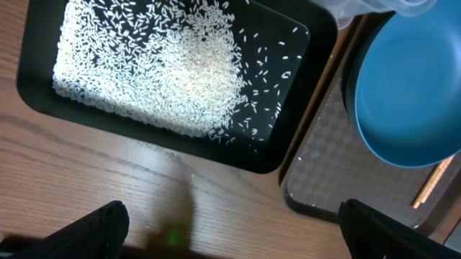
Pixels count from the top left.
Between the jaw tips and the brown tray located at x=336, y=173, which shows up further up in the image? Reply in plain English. The brown tray located at x=336, y=173 is further up in the image.
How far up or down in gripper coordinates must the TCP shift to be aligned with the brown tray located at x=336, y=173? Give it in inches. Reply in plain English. The gripper's vertical error to the brown tray located at x=336, y=173, expressed in its own frame, is 5.2 in down.
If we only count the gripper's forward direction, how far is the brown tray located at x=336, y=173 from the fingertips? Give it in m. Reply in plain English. Along the tool axis, the brown tray located at x=336, y=173 sits beyond the tool tip by 0.204 m.
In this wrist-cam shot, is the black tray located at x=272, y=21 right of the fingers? Yes
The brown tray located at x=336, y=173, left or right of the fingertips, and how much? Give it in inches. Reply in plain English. The left-right offset of the brown tray located at x=336, y=173 with respect to the end effector is 5.9 in to the right.
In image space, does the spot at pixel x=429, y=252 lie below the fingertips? Yes.
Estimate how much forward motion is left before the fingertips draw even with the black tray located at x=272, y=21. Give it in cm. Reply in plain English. Looking down the gripper's axis, the fingertips are behind the black tray located at x=272, y=21 by 21.8 cm.
